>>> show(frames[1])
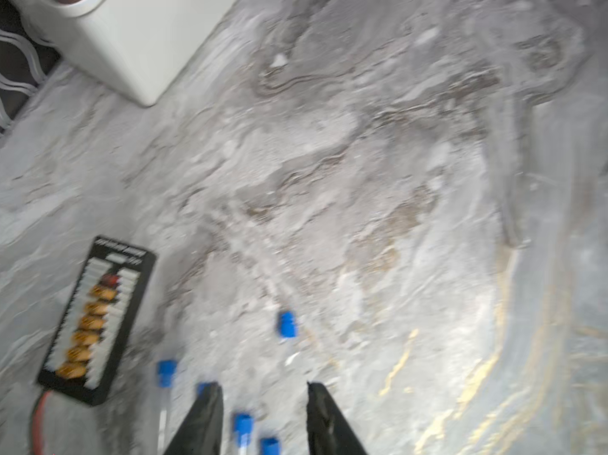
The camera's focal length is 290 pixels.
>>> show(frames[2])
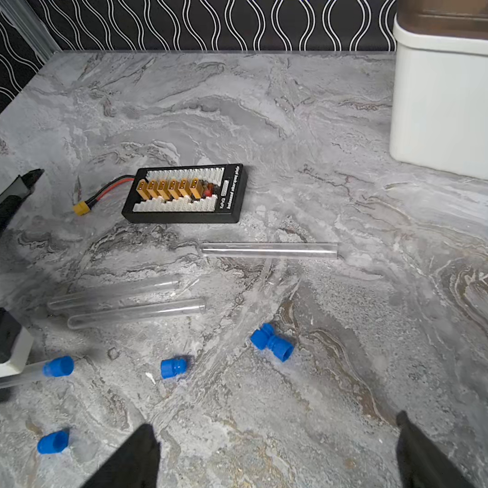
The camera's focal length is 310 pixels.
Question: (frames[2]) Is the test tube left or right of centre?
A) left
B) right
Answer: A)

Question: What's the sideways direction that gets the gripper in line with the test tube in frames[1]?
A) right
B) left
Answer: B)

